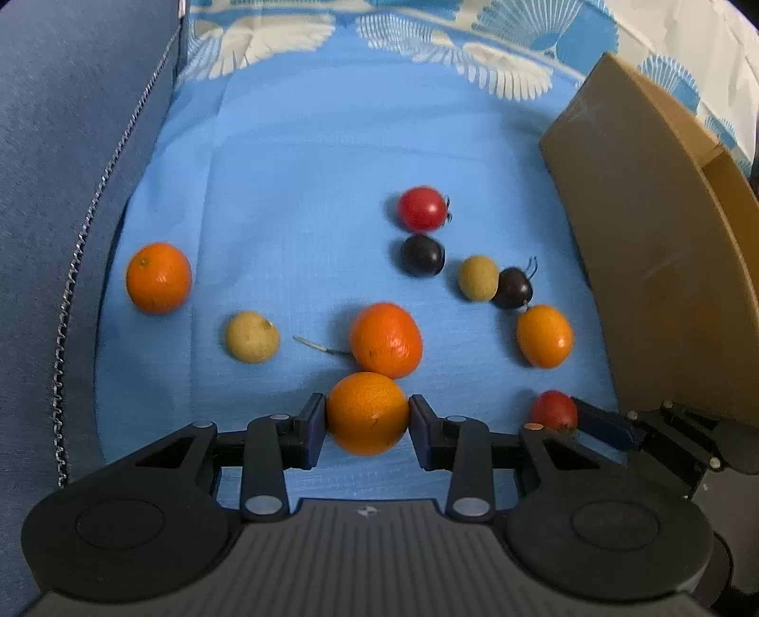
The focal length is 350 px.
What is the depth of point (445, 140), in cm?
26.9
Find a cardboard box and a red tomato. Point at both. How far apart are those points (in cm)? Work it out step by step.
Cardboard box: at (662, 213), depth ≈ 17.3 cm
Red tomato: at (422, 209), depth ≈ 21.0 cm
Gap in the image plane ≈ 16.9 cm
Depth gap = 21.0 − 17.3 = 3.7 cm
Straight-line distance = √(gap in the image plane² + depth gap²) = √(16.9² + 3.7²) = 17.3 cm
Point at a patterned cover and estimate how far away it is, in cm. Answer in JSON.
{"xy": [307, 112], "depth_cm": 24.9}
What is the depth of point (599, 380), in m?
0.222
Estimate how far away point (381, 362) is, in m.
0.168
